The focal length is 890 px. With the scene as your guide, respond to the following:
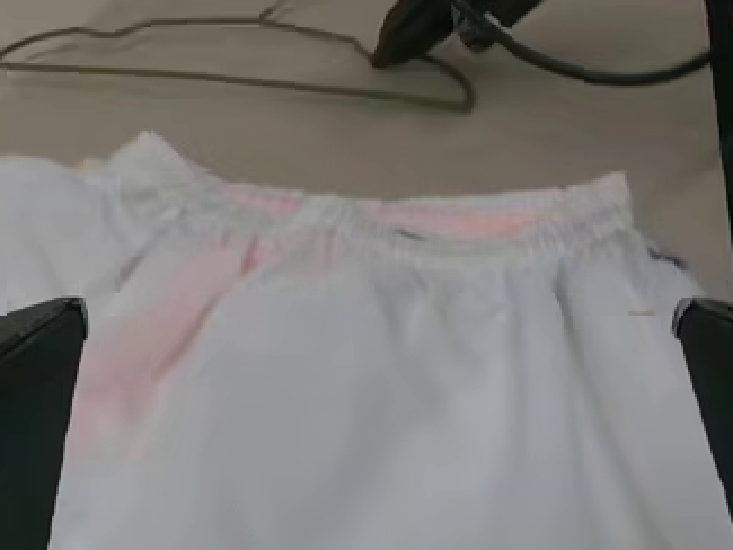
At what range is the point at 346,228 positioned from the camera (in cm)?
40.4

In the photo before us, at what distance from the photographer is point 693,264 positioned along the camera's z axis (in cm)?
39.9

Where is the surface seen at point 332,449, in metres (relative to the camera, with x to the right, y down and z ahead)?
(-0.012, 0.059, 0.305)

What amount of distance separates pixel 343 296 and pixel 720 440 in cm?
27.0

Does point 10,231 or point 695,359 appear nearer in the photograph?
point 695,359

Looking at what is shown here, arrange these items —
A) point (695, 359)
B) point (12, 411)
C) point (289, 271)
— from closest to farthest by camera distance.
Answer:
point (12, 411) < point (695, 359) < point (289, 271)

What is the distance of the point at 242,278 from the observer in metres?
0.376

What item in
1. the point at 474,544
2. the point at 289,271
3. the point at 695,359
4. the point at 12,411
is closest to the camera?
the point at 12,411

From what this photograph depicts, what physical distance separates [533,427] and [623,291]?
7.9 centimetres

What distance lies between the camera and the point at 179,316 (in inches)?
14.10

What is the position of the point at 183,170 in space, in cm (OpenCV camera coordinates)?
(-9.2, -5.3, 44.8)

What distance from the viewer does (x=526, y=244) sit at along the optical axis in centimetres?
39.2

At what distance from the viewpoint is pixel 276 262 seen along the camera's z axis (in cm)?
38.5

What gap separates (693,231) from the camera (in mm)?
416

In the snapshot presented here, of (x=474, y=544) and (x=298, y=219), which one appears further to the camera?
(x=298, y=219)

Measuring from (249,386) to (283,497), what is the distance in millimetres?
52

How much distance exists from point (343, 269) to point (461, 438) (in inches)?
4.01

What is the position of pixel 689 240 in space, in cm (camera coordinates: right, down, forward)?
(14.3, -1.6, 41.2)

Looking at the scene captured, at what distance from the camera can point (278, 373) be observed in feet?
1.091

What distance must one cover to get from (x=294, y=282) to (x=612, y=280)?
0.128 m

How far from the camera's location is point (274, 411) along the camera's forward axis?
1.045 feet

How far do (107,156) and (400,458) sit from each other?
0.266m

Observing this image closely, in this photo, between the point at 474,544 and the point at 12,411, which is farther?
the point at 474,544
